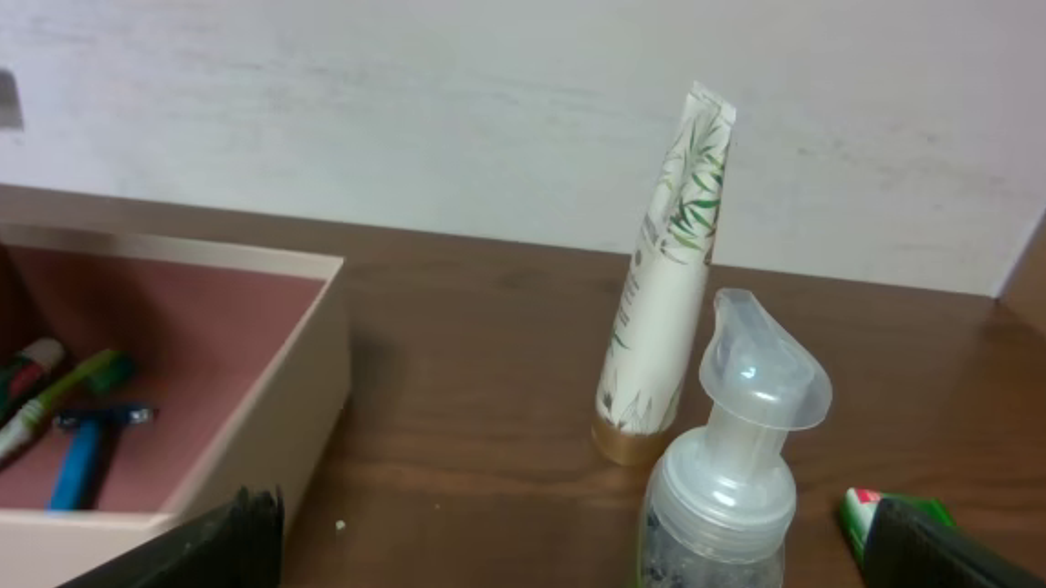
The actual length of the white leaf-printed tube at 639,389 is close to 8 inches.
